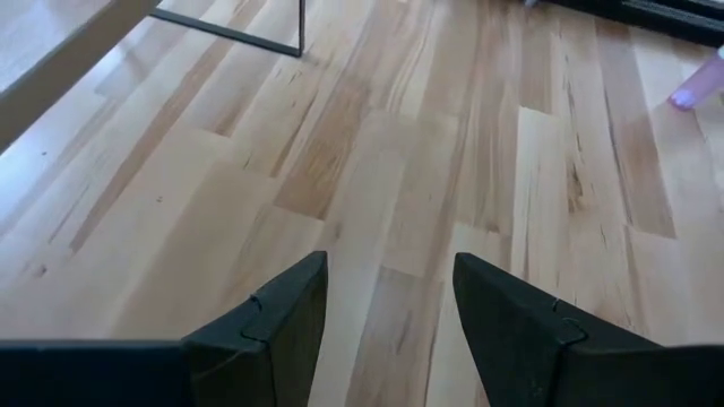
Q: How do I get my jaws over to the pink bottle @ (705, 80)? Need all three directions. I need it in inches. Leave out the unit. Positive means right and up and forward.
A: [12.4, 2.0, 10.7]
